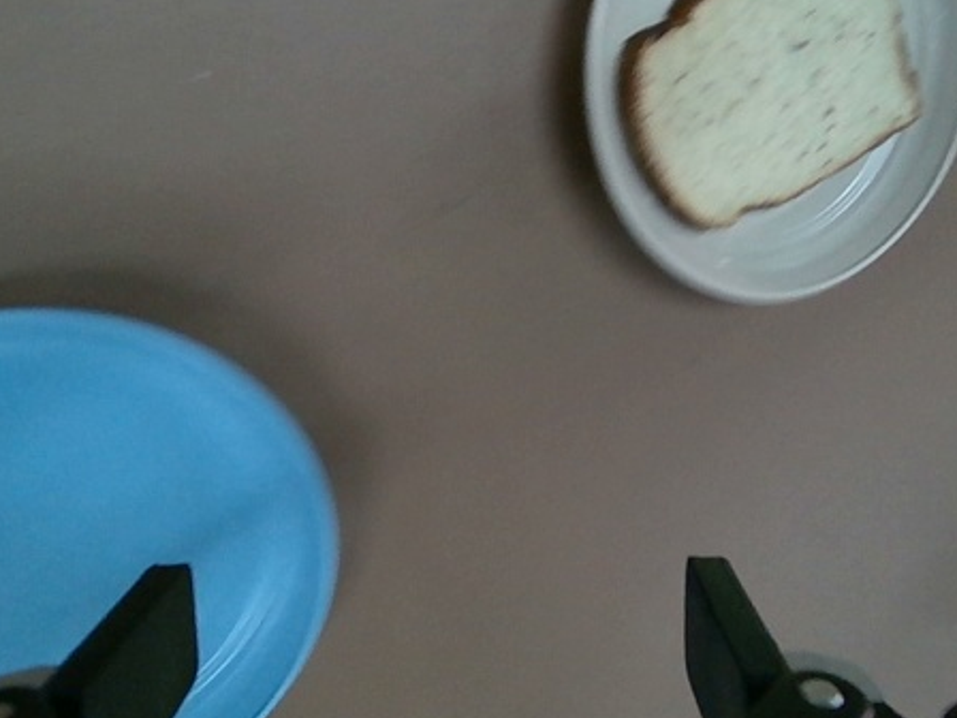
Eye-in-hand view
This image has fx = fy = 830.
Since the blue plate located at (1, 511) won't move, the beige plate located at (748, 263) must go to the left in the image to meet it.
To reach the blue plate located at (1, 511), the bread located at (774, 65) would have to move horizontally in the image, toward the left.
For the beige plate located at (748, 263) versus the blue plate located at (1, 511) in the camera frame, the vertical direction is up.
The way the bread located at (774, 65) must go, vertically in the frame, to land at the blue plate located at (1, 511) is down.
